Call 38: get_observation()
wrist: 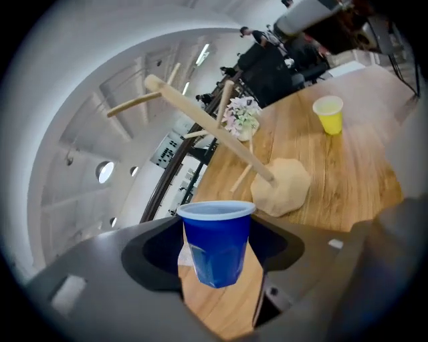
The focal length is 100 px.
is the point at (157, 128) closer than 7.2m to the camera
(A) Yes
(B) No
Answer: A
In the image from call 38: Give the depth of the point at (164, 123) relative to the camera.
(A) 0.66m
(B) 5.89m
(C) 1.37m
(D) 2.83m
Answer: B
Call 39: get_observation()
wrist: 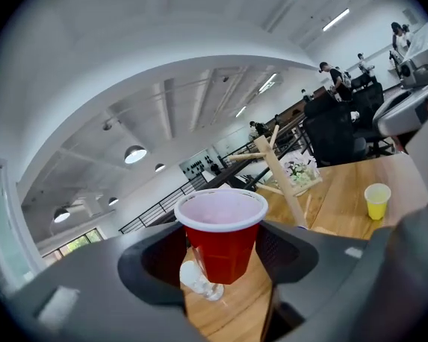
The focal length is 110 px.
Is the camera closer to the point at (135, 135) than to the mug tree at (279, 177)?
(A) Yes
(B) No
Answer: B
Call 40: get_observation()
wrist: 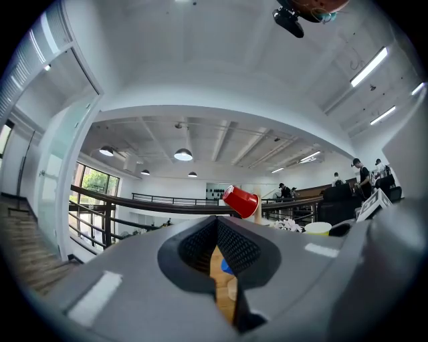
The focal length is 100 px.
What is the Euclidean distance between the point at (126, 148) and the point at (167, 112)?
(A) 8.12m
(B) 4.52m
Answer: B
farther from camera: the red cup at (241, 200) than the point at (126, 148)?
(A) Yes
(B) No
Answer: B
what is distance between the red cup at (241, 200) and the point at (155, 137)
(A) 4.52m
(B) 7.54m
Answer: A
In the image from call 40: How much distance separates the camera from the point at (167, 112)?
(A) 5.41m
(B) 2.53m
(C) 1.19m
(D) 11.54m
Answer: C
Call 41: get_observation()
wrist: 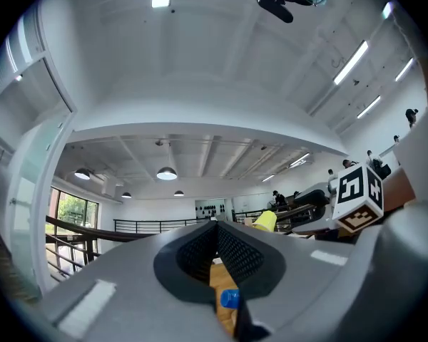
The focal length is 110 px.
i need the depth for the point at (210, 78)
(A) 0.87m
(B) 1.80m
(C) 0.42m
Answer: B
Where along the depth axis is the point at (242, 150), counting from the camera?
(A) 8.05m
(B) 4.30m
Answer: B
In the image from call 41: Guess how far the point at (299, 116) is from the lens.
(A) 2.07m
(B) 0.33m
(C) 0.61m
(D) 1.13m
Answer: A
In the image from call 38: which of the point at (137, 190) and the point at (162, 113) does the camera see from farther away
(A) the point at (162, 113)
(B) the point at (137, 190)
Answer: A
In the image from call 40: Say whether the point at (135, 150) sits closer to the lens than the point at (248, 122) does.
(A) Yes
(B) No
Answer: B
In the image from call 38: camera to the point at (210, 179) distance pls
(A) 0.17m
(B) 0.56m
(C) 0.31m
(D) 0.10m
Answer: B
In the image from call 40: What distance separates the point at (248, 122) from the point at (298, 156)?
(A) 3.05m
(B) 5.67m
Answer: B
